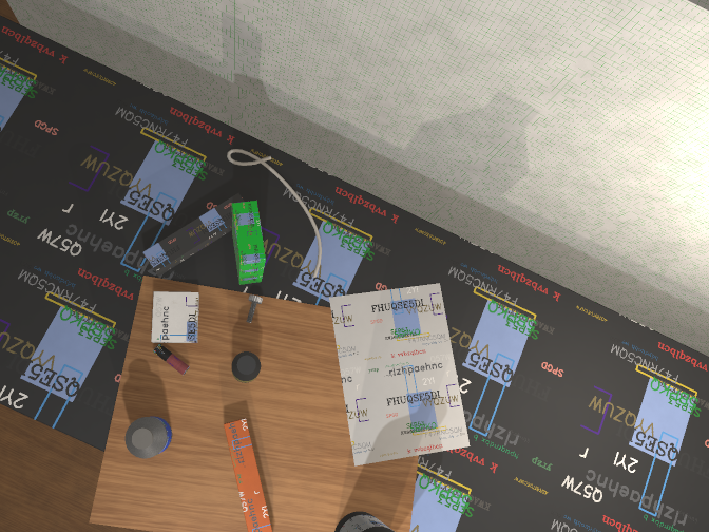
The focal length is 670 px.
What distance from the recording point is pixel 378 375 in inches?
47.38

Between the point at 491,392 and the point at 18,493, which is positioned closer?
the point at 491,392

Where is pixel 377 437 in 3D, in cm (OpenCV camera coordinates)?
(3.9, 30.0, 118.0)

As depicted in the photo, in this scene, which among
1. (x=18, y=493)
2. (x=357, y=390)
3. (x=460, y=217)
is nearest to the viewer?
(x=357, y=390)

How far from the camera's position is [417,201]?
156.0 cm

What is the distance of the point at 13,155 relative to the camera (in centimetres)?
117.6

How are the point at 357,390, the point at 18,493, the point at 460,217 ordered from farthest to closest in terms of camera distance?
the point at 18,493 → the point at 460,217 → the point at 357,390

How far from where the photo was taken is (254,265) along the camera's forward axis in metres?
1.057

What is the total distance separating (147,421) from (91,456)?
0.899m

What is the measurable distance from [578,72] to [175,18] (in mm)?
739

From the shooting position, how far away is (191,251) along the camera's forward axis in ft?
3.828

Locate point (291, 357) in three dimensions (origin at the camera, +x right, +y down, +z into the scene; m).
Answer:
(-0.111, 0.161, 1.184)

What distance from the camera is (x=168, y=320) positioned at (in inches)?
44.62

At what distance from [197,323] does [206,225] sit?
6.74 inches

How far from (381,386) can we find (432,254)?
0.265 meters

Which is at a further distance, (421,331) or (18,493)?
(18,493)

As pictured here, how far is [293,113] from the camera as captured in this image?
1.407 m

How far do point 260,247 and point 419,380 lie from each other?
397 millimetres

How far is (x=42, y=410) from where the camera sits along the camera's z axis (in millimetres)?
1097

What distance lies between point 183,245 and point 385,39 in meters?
0.479

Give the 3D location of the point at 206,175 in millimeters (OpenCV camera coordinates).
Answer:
(-272, -166, 1229)

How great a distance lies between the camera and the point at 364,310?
122.4cm
